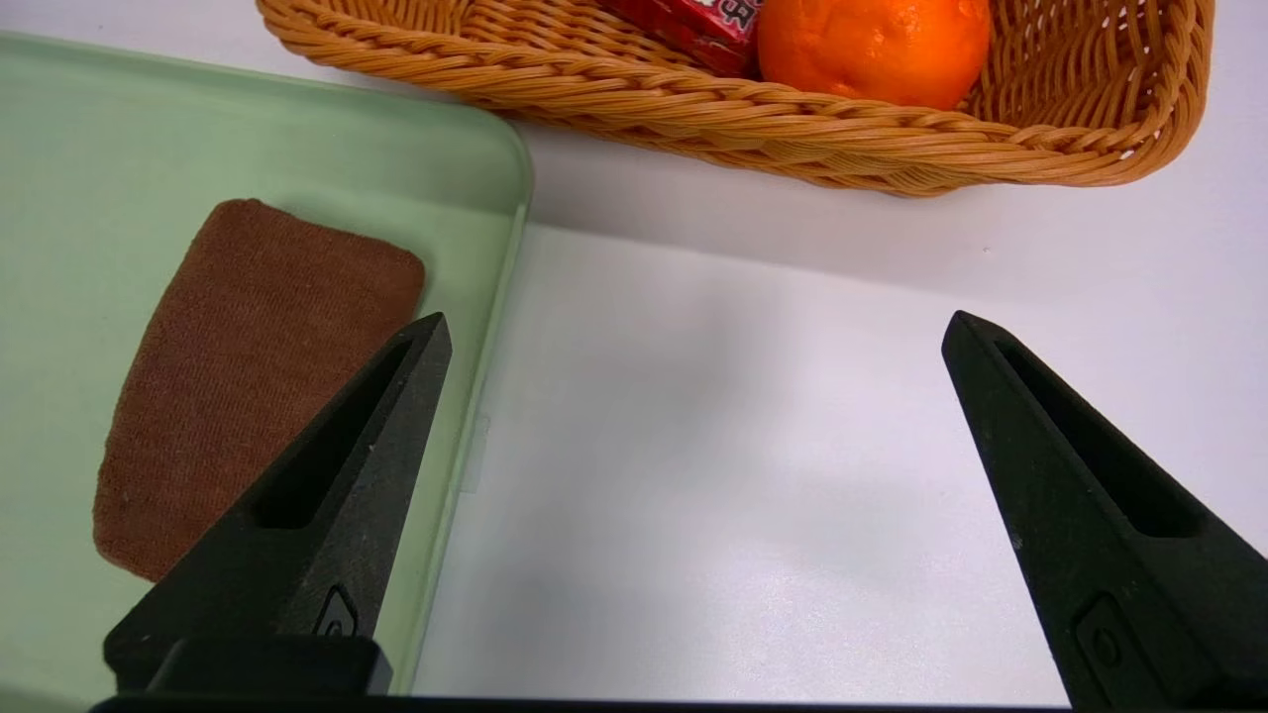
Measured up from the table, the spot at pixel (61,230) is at 0.0cm.
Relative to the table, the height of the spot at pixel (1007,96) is 2.9cm.
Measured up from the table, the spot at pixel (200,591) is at 19.2cm.
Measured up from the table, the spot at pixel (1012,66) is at 2.9cm.
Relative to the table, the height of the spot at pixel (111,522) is 5.7cm.
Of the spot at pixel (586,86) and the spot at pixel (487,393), the spot at pixel (586,86) is higher.
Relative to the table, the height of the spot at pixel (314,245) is 5.6cm.
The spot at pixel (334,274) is 5.1cm above the table.
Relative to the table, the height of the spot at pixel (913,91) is 7.2cm.
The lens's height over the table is 25.9cm.
